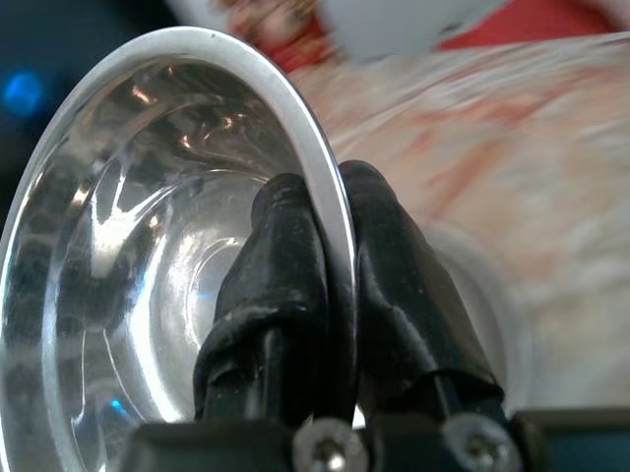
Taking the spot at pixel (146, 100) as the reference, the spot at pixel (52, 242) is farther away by 2.5cm.
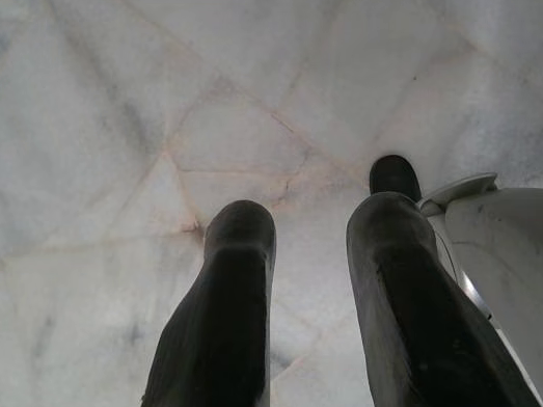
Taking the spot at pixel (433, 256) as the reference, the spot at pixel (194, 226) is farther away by 57.6cm.
